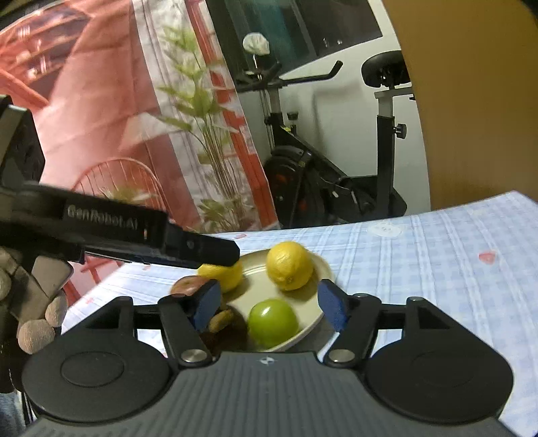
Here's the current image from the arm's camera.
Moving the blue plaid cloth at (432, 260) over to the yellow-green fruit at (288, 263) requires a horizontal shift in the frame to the left.
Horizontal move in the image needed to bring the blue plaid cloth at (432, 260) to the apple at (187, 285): left.
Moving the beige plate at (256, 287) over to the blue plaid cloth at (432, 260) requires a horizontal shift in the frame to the right.
